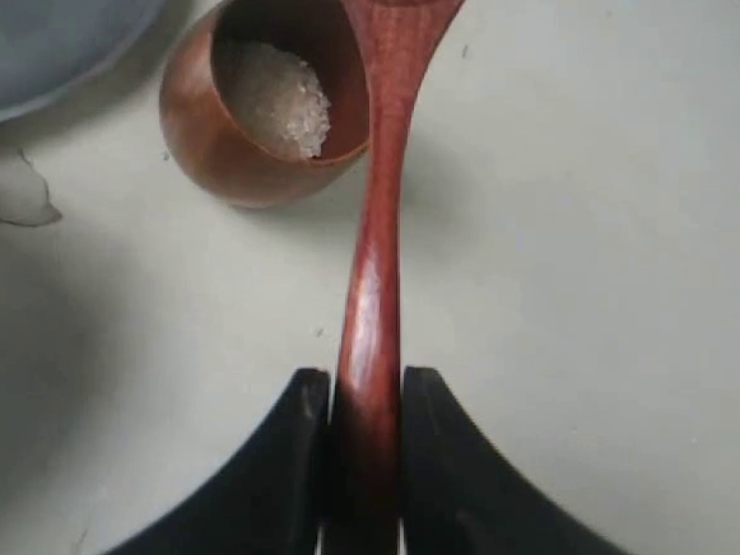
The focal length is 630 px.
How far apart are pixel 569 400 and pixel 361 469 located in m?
0.270

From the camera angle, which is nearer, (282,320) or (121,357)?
(121,357)

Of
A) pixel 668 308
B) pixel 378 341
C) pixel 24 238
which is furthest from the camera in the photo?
pixel 668 308

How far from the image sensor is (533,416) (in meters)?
0.332

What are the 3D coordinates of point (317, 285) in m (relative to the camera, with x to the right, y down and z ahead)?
(-0.023, 0.004, 0.282)

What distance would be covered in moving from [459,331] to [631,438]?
0.130 metres

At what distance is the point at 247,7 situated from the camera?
0.214 m

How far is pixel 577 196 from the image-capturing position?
0.360 meters

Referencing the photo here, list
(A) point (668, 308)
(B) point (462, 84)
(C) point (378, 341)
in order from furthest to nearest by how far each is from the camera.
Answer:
(A) point (668, 308)
(B) point (462, 84)
(C) point (378, 341)

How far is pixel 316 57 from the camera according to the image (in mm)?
246

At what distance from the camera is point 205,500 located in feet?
0.245

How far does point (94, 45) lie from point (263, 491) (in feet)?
0.712

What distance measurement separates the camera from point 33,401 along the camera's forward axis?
0.229 metres

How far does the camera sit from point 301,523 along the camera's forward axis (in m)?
0.073

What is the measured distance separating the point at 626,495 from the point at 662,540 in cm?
3.9

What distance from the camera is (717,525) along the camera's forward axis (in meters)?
0.390

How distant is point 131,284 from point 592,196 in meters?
0.257

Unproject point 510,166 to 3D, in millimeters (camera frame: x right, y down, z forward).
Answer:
(76, -61, 339)

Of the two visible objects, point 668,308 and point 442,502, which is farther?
point 668,308

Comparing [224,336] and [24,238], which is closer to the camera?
[24,238]

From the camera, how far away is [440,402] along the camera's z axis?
10.2 centimetres

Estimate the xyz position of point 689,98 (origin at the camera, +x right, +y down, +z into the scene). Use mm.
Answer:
(211, -119, 413)

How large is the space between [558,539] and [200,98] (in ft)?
0.550
